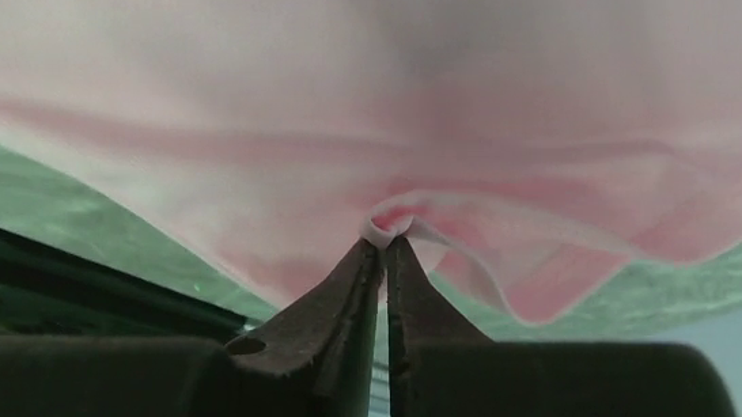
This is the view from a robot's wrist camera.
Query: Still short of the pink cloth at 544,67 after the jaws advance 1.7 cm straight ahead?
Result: Yep
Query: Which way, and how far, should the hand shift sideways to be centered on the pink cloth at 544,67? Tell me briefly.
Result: 4.4 cm to the right, roughly.
